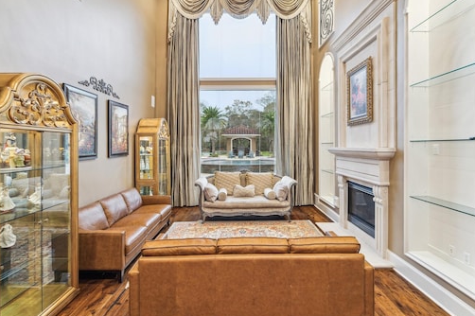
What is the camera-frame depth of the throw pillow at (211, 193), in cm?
489.3
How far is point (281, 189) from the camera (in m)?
4.938
